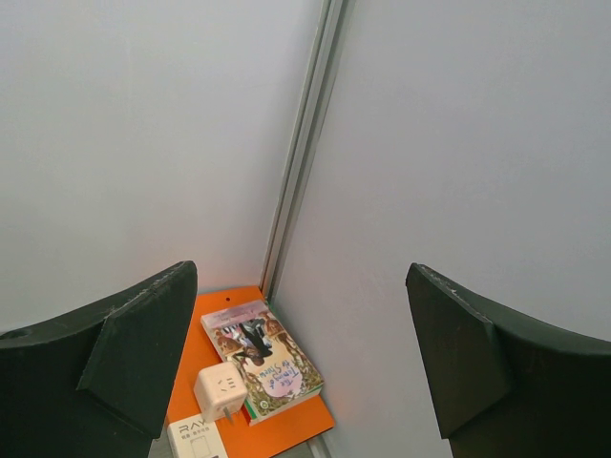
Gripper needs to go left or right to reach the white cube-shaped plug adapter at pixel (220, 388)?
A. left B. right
A

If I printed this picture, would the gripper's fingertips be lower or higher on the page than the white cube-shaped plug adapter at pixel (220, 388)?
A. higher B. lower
A

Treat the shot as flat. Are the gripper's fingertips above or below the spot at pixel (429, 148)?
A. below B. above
A

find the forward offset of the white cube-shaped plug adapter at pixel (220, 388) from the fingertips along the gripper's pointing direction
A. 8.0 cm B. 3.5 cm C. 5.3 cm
A

